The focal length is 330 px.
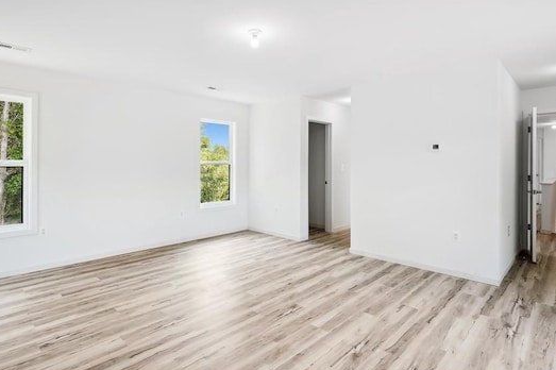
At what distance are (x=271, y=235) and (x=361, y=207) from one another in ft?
6.51

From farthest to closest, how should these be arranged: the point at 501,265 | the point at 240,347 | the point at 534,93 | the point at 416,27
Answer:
the point at 534,93, the point at 501,265, the point at 416,27, the point at 240,347

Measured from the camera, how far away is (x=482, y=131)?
3.81m

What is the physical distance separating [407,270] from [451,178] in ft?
4.14

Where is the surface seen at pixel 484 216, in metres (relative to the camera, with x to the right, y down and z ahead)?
(2.33, 0.36, 3.81)

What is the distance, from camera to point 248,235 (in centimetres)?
615

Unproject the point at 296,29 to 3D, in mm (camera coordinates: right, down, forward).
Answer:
(155, -1367, 2921)

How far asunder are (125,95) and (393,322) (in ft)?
15.1

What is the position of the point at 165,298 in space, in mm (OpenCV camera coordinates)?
(-1142, 1146, 3255)

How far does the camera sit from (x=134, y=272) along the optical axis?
13.2 ft

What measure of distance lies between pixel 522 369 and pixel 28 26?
4.63 m

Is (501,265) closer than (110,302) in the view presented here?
No

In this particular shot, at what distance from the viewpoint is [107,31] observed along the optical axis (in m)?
2.94

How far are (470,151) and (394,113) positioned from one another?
1.06 m

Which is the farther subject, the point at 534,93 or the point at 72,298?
the point at 534,93

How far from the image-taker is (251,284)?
3.67m

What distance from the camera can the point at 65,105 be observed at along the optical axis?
14.0 feet

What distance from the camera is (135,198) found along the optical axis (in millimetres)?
5009

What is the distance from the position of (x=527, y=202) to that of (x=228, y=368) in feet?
16.7

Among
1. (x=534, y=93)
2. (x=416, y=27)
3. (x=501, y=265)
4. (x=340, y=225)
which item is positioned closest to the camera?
(x=416, y=27)

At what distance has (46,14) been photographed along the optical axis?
2.60 meters

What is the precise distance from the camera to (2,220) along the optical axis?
391cm

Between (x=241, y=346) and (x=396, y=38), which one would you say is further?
(x=396, y=38)
